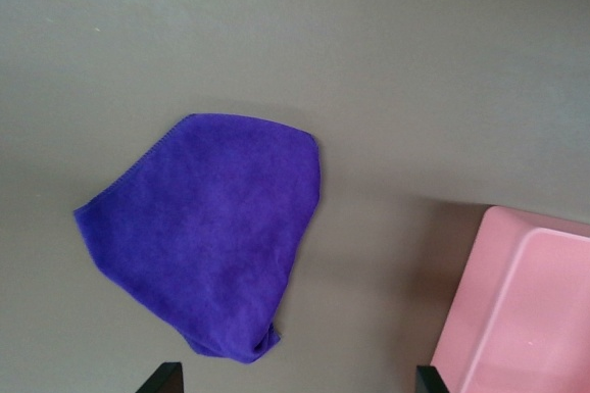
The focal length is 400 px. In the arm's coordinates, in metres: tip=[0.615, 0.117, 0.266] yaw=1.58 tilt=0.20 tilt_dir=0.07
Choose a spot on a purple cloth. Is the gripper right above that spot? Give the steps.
Purple cloth: at (196, 232)
Spot straight below the gripper: (313, 211)
Gap right in the picture: about -0.124 m
Gap up in the picture: about -0.023 m
Picture right, in the arm's axes = (cos(yaw), sin(yaw)) = (cos(1.58), sin(1.58)) = (-0.009, 1.000)
Picture up, in the arm's axes = (-sin(yaw), cos(yaw)) = (-1.000, -0.009)
Move = gap right * picture right + gap up * picture up = -0.124 * (-0.009, 1.000) + (-0.023) * (-1.000, -0.009) = (0.024, -0.124) m
New position = tip + move = (0.615, 0.117) + (0.024, -0.124) = (0.639, -0.007) m
Distance to move = sqrt(0.024^2 + (-0.124)^2) = 0.126 m
Lined up (within 0.02 m)? 0.126 >= 0.02, so no
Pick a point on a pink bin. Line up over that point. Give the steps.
Pink bin: at (545, 349)
Spot straight below the gripper: (313, 211)
Gap right in the picture: about 0.278 m
Gap up in the picture: about -0.181 m
Picture right, in the arm's axes = (cos(yaw), sin(yaw)) = (cos(1.58), sin(1.58)) = (-0.009, 1.000)
Picture up, in the arm's axes = (-sin(yaw), cos(yaw)) = (-1.000, -0.009)
Move = gap right * picture right + gap up * picture up = 0.278 * (-0.009, 1.000) + (-0.181) * (-1.000, -0.009) = (0.178, 0.280) m
New position = tip + move = (0.615, 0.117) + (0.178, 0.280) = (0.793, 0.397) m
Distance to move = sqrt(0.178^2 + 0.280^2) = 0.332 m
Lined up before moving (within 0.02 m)? 0.332 >= 0.02, so no
